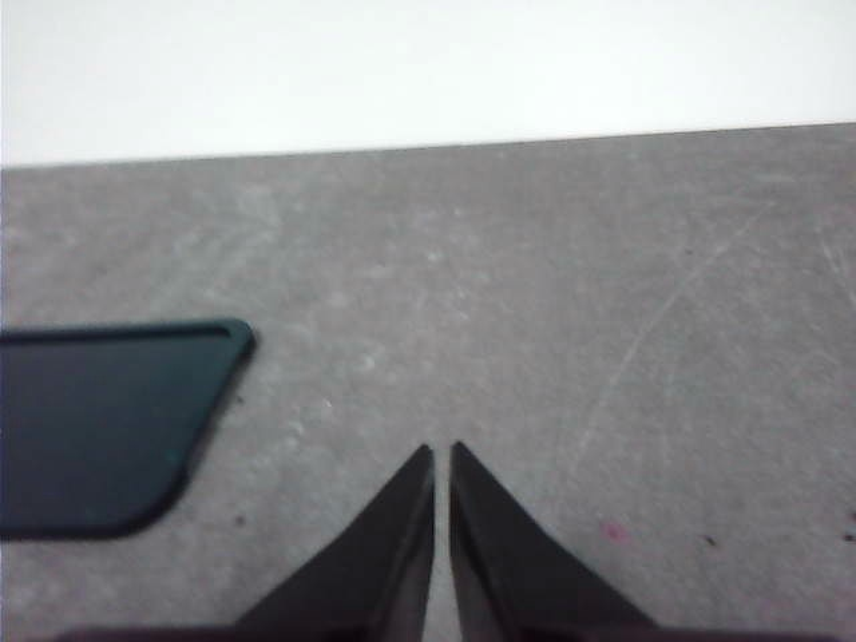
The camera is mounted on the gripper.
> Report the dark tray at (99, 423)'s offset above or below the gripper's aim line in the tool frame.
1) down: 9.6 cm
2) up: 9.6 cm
1
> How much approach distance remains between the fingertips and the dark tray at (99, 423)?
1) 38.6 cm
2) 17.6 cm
2
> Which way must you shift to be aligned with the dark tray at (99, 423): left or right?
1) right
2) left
2
